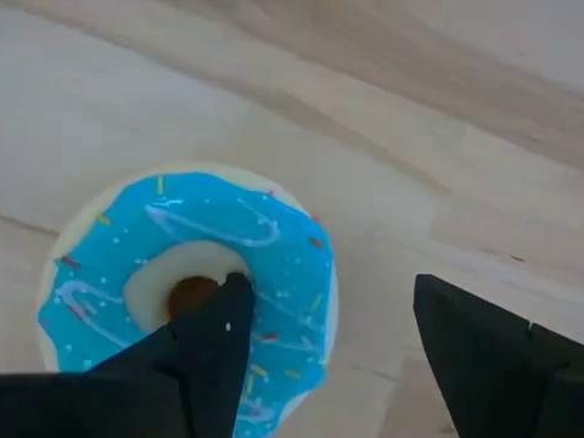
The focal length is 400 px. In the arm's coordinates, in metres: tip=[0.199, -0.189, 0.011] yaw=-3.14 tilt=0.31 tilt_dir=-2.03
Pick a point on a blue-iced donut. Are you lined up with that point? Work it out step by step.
Blue-iced donut: pixel (189, 286)
Where the gripper would land: (335, 288)
Offset right in the picture ≈ -0.039 m
Offset up in the picture ≈ 0.002 m
Picture right, in the arm's axes = (cos(yaw), sin(yaw)) = (cos(-3.14), sin(-3.14)) = (-1.000, -0.002)
Picture up, in the arm's axes = (-sin(yaw), cos(yaw)) = (0.002, -1.000)
Move = offset right · picture right + offset up · picture up = -0.039 · (-1.000, -0.002) + 0.002 · (0.002, -1.000) = (0.039, -0.002) m
Goal = tip + move = (0.199, -0.189) + (0.039, -0.002) = (0.238, -0.191) m
Length of the move = √(0.039² + (-0.002)²) = 0.039 m
Lined up (within 0.02 m)? 0.039 ≥ 0.02, so no
